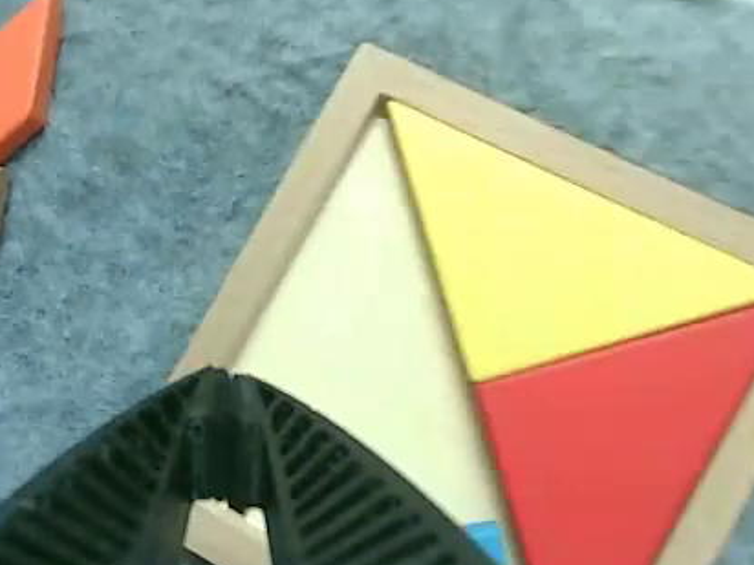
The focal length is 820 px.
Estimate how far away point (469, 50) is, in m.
0.202
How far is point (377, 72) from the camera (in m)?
0.198
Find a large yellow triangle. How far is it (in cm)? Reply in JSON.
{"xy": [551, 271], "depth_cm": 18.3}
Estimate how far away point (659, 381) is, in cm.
17.6
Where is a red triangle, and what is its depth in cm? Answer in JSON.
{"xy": [604, 436], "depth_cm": 17.7}
